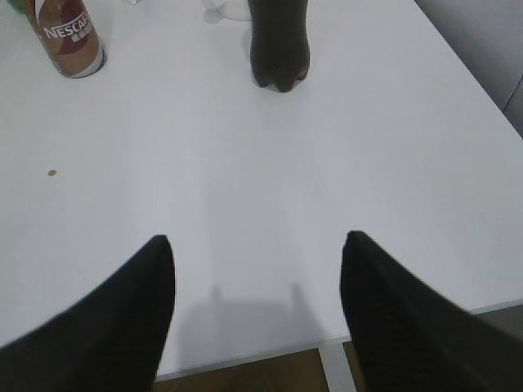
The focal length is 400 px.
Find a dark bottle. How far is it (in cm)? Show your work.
Location: (278, 42)
Endpoints: (250, 47), (308, 44)
Size in the image = sqrt((308 - 250)^2 + (47 - 44)^2) = 58 px
Actual size: about 5.4 cm
Distance from the camera = focal length * actual size / size in the image = 400 * 5.4 / 58 = 37.2 cm
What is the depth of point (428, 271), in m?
0.290
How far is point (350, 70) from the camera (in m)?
0.414
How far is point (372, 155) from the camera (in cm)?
35.1
